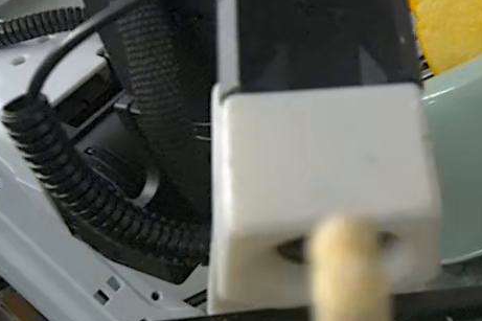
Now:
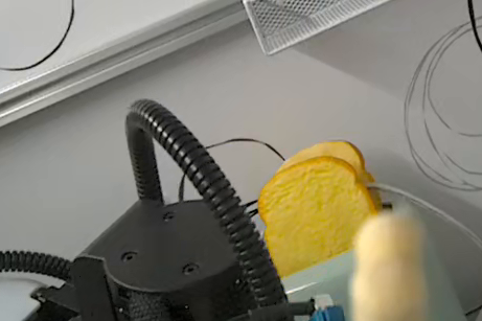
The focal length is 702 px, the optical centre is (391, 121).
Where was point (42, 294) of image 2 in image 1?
moved
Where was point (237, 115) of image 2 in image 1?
out of view
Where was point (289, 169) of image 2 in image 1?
out of view
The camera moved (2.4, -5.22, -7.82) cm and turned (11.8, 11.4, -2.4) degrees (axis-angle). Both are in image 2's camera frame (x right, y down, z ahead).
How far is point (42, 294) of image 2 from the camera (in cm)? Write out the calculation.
Same point in image 1: it moved, so can't triangulate
Depth: about 33.9 cm
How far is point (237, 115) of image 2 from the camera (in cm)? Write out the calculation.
Same point in image 1: out of view, so can't triangulate
Depth: about 74.1 cm
